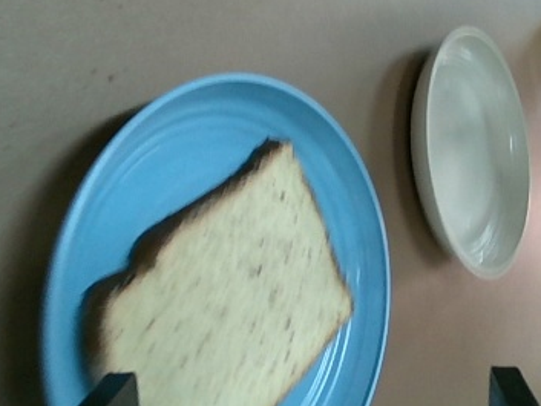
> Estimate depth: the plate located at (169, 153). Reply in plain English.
Looks like 26 cm.
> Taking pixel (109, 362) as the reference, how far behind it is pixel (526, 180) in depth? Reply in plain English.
It's 31 cm deeper.
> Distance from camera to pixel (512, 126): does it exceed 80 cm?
no
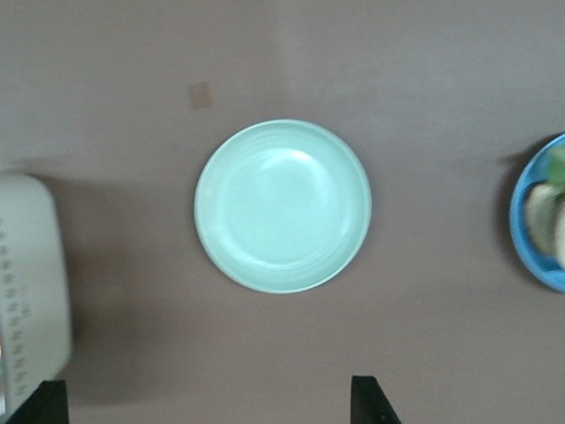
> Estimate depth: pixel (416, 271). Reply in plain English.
Looks like 60 cm.
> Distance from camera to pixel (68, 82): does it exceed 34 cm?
yes
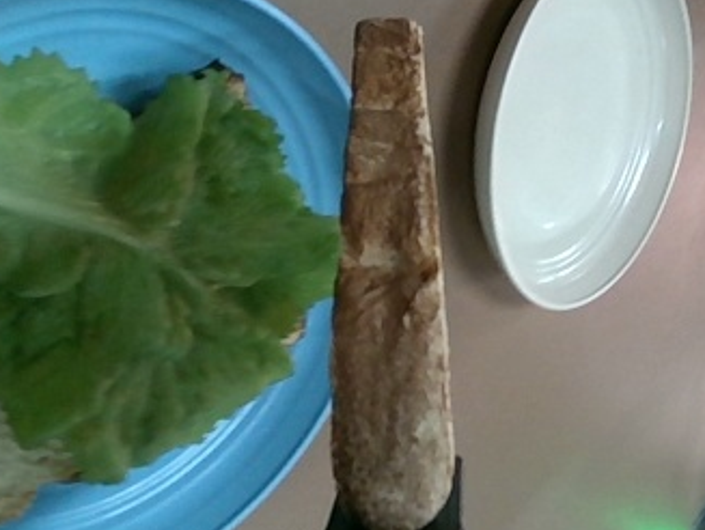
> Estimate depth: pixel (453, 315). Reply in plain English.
Looks like 43 cm.
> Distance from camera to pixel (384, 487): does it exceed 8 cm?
yes
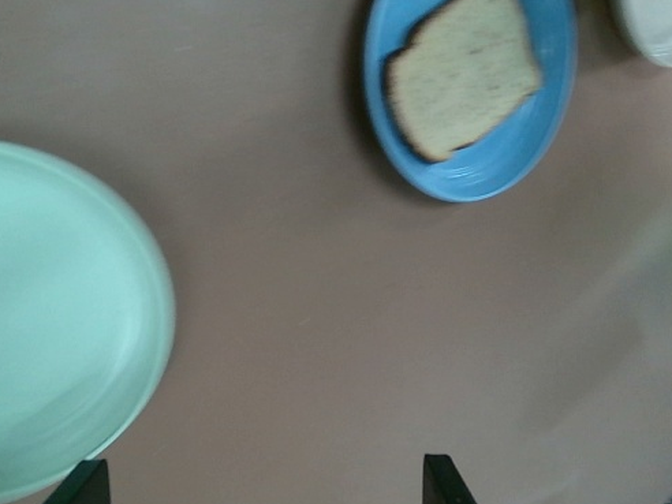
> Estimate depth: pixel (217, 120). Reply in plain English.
Looks like 33 cm.
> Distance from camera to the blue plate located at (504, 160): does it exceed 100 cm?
no
